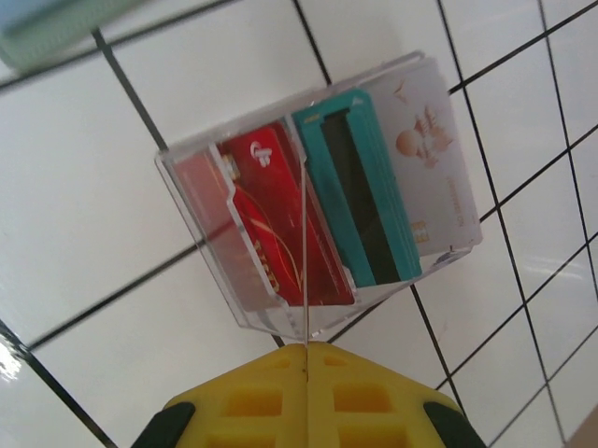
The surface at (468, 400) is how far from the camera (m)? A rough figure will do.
0.31 m
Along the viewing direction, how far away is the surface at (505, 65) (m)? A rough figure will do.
0.27 m
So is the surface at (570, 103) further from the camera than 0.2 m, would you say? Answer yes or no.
yes
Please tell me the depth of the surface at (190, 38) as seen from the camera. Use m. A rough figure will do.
0.18 m
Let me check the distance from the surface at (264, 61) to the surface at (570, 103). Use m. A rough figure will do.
0.28 m
